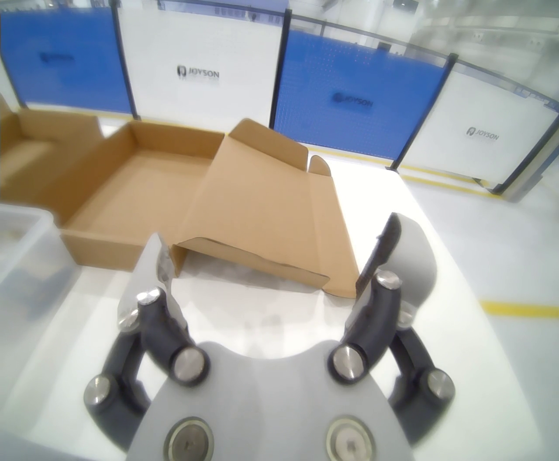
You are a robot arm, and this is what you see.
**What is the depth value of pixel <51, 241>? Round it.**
21cm

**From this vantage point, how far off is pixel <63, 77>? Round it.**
201cm

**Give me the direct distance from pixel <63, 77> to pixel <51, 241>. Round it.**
309cm

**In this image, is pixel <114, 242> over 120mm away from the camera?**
Yes

